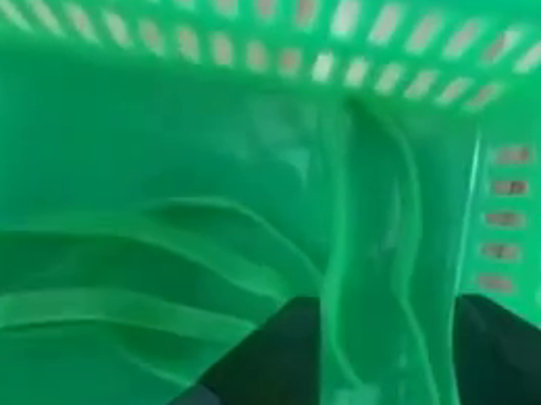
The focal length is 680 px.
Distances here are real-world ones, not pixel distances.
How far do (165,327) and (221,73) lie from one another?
0.056 m

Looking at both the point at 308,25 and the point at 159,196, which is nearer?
the point at 308,25

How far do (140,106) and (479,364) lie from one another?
0.094 m

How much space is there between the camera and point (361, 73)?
0.138m

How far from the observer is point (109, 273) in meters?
0.150

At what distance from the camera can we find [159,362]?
149 millimetres

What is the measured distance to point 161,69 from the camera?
0.150 meters

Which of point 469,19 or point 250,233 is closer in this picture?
point 469,19

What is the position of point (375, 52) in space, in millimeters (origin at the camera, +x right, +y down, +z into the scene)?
(20, -28, 127)

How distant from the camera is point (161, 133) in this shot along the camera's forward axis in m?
0.151

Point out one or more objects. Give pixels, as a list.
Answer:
- green rubber band (379, 300)

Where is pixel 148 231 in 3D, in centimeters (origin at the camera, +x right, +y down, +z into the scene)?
(-2.6, 0.6, 15.0)

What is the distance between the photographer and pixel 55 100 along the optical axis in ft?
0.492

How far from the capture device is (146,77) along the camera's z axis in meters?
0.150

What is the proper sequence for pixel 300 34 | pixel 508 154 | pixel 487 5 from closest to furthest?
pixel 487 5 → pixel 300 34 → pixel 508 154

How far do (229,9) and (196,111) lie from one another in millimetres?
36

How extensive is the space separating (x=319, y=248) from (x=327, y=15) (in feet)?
0.186

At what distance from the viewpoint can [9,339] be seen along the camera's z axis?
5.87 inches
